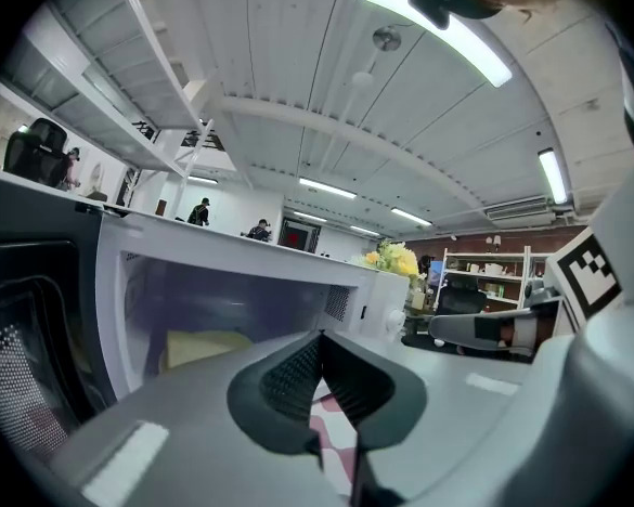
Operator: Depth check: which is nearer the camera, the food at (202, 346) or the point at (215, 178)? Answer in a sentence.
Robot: Comparing the food at (202, 346) with the point at (215, 178), the nearer to the camera is the food at (202, 346).
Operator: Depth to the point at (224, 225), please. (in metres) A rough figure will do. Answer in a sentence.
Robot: The z-distance from the camera to the point at (224, 225) is 3.9 metres.
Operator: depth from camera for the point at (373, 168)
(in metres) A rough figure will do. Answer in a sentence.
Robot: The distance between the lens and the point at (373, 168) is 2.7 metres.
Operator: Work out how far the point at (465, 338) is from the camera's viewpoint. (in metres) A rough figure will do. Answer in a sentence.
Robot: The estimated depth of the point at (465, 338) from the camera is 0.1 metres.
